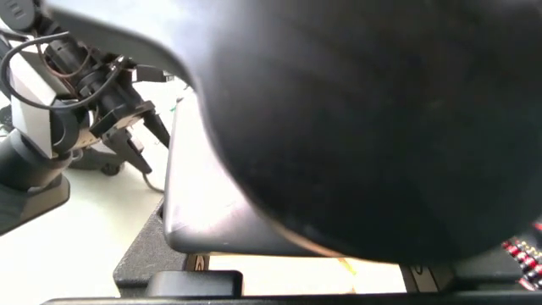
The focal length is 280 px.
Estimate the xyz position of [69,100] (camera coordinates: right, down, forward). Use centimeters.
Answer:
(-28.4, -7.2, 39.1)

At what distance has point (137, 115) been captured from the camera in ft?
1.379

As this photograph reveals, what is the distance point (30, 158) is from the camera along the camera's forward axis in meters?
0.416

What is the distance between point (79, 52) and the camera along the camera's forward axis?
37.0 cm

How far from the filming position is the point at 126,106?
394 mm

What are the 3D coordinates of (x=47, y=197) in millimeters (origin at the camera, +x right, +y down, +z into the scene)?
(-389, 82, 482)

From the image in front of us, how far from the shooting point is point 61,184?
509 mm

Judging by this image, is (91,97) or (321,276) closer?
(91,97)

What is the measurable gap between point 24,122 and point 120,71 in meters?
0.154

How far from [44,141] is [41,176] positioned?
0.256ft

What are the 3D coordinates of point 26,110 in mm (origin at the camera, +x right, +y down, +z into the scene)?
(-333, -56, 378)

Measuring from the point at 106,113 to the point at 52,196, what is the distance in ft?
0.764

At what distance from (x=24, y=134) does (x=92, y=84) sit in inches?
5.12

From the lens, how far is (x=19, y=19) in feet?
1.143

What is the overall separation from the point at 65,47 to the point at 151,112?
0.138 metres

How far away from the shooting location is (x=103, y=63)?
0.383 meters

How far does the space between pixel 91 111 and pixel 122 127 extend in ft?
0.167

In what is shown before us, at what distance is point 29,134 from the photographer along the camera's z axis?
39.4cm

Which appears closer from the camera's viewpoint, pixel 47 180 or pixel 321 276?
pixel 47 180

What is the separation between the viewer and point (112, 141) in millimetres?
389
